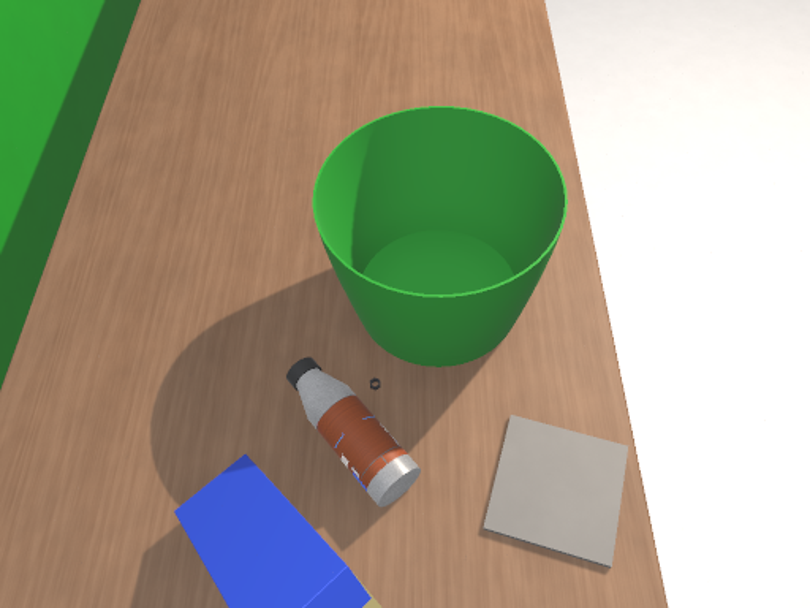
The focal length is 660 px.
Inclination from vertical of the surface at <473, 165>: 8 deg
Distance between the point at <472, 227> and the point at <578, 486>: 283 mm
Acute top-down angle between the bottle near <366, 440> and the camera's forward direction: 37 deg
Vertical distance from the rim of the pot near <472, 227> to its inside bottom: 147 mm
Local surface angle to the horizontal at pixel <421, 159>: 82 deg
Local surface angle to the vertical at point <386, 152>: 7 deg
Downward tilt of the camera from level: 57 deg
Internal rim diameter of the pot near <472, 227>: 203 mm
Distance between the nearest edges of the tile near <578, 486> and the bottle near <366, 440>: 62 mm
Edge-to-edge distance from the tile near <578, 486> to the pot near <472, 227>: 63 mm
